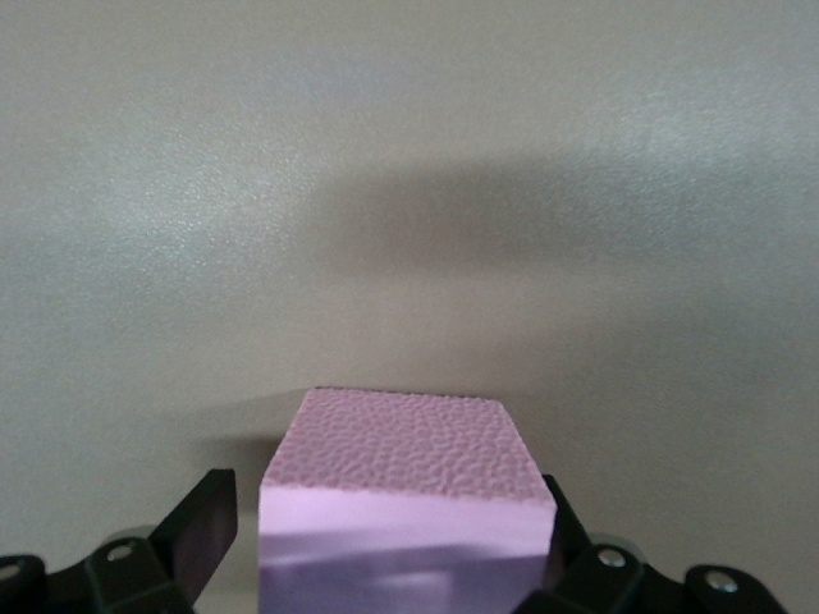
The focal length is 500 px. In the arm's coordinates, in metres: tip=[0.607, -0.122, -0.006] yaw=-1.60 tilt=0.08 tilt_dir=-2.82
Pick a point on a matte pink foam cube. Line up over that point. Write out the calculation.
Matte pink foam cube: pixel (407, 504)
Where the gripper would land: (382, 499)
Offset right in the image ≈ 0.008 m
Offset up in the image ≈ 0.034 m
Image right, in the arm's axes = (cos(yaw), sin(yaw)) = (cos(-1.60), sin(-1.60)) = (-0.029, -1.000)
Image up, in the arm's axes = (-sin(yaw), cos(yaw)) = (1.000, -0.029)
Move = offset right · image right + offset up · image up = 0.008 · (-0.029, -1.000) + 0.034 · (1.000, -0.029) = (0.034, -0.009) m
New position = tip + move = (0.607, -0.122) + (0.034, -0.009) = (0.641, -0.131) m
Length of the move = √(0.034² + (-0.009)²) = 0.035 m
Lined up before the move (within 0.02 m)? 0.035 ≥ 0.02, so no
